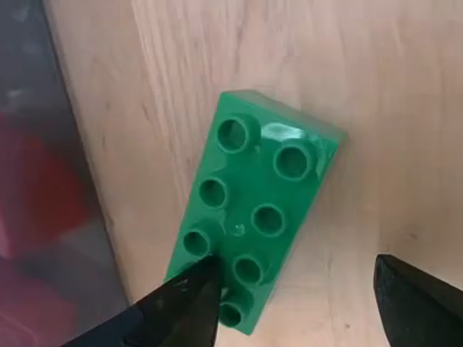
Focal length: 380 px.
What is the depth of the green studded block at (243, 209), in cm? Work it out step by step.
Real size ≈ 3.0 cm
Edge pixels: (191, 186), (296, 234)
Apparent size = √((296 - 191)² + (234 - 186)²) = 115 px
Distance = focal length · real size / apparent size = 380 · 3.0 / 115 = 9.9 cm
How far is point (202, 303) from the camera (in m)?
0.081
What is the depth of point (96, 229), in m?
0.133
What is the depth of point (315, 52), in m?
0.093
